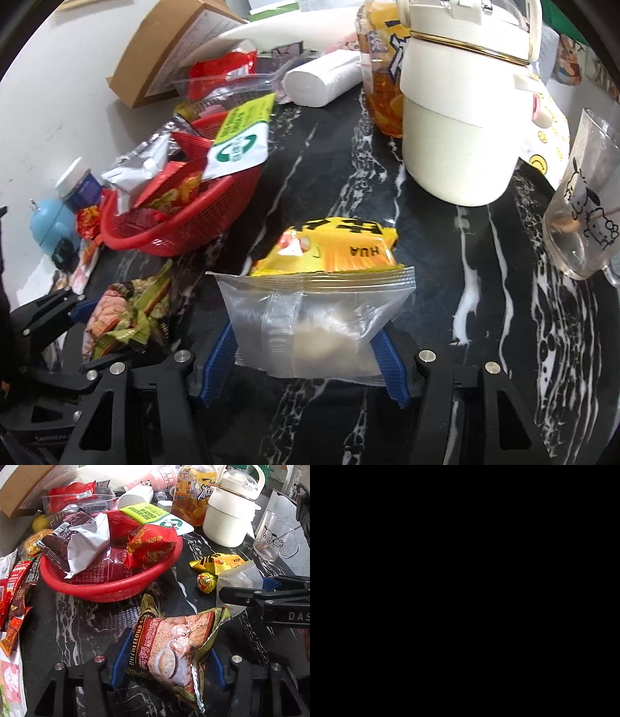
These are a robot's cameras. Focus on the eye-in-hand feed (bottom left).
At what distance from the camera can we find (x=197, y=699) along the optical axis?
70 millimetres

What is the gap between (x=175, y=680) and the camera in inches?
2.97

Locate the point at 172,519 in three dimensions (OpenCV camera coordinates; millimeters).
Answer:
(22, -97, 176)

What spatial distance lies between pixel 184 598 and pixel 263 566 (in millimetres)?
224

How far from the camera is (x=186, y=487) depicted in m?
0.24

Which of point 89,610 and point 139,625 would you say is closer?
point 139,625

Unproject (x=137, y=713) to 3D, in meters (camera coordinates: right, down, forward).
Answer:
(-0.018, 0.110, 0.093)

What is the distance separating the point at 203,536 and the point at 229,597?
202 mm

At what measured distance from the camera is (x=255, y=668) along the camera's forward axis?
0.198 ft

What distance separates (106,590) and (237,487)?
0.26 m

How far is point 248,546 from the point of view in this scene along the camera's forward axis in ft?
0.95

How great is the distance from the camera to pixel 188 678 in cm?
7.3

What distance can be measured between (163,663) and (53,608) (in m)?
0.16

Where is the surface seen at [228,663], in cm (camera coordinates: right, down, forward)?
(4.3, 4.4, 6.9)

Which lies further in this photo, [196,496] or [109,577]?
[196,496]

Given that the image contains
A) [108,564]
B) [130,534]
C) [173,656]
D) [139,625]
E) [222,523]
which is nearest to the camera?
[173,656]

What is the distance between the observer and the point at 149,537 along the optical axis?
0.12m

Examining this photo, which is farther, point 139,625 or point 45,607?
point 45,607

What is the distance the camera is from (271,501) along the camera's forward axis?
98.3 cm

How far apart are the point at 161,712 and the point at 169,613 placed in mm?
108

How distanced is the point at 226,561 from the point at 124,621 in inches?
5.98

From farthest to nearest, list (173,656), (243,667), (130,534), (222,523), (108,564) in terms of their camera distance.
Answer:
1. (222,523)
2. (130,534)
3. (108,564)
4. (173,656)
5. (243,667)

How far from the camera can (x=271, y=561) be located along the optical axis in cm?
25.9
